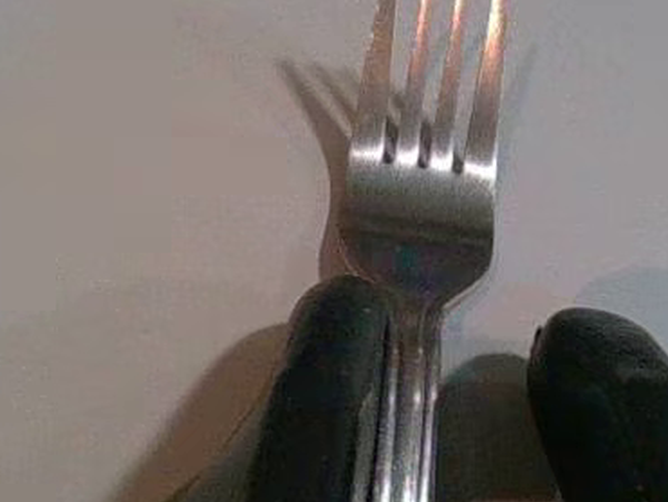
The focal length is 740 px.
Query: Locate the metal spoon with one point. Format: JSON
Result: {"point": null}
Query: What's the depth of the point at (524, 475) in this frame, in mm? Format: JSON
Result: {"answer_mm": 98}
Query: Which one is farther, camera-wise: the point at (576, 441) or the point at (15, 67)? Format: JSON
Result: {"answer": "point at (15, 67)"}
